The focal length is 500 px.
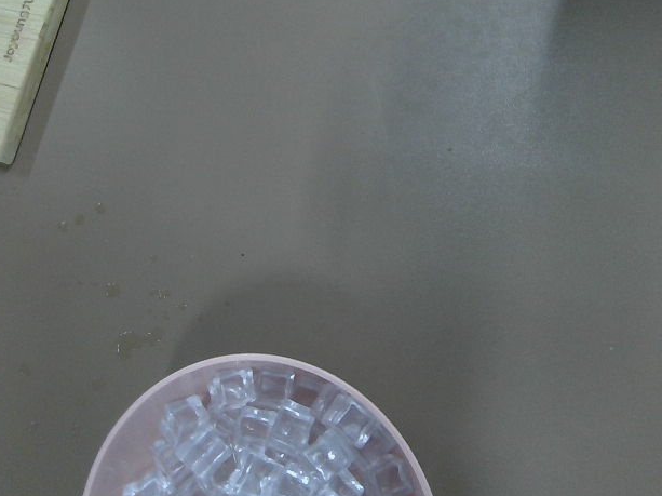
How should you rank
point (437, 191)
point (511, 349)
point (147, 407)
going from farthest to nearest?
point (437, 191), point (511, 349), point (147, 407)

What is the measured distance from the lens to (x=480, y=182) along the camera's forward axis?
0.357 metres

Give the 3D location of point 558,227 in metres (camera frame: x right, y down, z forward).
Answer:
(0.156, -0.014, 0.342)

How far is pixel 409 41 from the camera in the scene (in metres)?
0.381

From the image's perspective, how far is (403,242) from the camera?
36.1 cm

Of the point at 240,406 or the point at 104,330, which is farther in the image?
the point at 104,330

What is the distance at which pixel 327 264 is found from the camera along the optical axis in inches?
14.58

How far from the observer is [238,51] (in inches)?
16.11

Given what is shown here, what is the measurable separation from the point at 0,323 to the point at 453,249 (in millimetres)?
375

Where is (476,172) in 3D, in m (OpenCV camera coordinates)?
(0.105, -0.054, 0.358)

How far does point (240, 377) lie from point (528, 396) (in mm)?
190

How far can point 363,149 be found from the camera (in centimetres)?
37.7

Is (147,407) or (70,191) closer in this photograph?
(147,407)

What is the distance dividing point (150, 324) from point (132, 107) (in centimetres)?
18.3

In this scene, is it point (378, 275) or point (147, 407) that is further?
point (378, 275)

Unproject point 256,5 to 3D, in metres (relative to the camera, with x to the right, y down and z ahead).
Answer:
(-0.062, -0.200, 0.412)

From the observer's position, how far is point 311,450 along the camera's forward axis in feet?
0.971

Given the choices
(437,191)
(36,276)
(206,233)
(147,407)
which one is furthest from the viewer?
(36,276)

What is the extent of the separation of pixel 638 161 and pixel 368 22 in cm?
22.2

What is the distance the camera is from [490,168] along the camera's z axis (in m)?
0.356

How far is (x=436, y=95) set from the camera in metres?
0.372

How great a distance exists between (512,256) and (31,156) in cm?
40.6

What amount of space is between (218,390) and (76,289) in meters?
0.180
